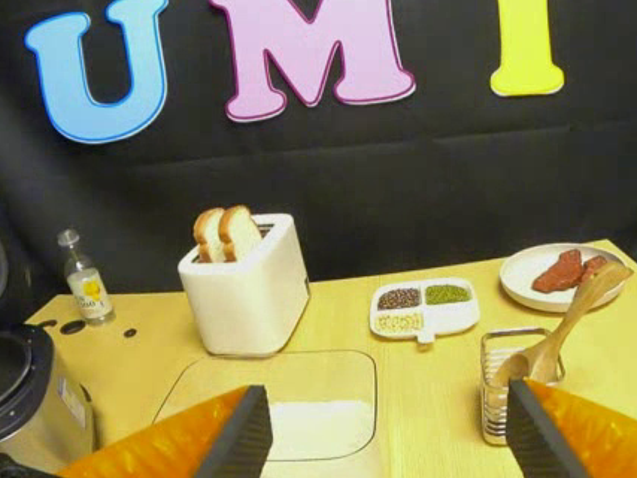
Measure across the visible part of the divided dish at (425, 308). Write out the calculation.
True size ≈ 16.0 cm
Edges: (369, 319), (477, 305)
Size in the image = √((477 - 369)² + (319 - 305)²) = 109 px
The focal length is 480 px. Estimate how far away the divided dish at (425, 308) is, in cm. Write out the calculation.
Depth = focal length × true size / size in the image = 480 × 16.0 / 109 = 70.5 cm
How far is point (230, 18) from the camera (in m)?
0.81
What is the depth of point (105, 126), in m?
0.82
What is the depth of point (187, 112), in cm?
84.2
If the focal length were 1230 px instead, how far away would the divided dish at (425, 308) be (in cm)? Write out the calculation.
Depth = focal length × true size / size in the image = 1230 × 16.0 / 109 = 180.6 cm
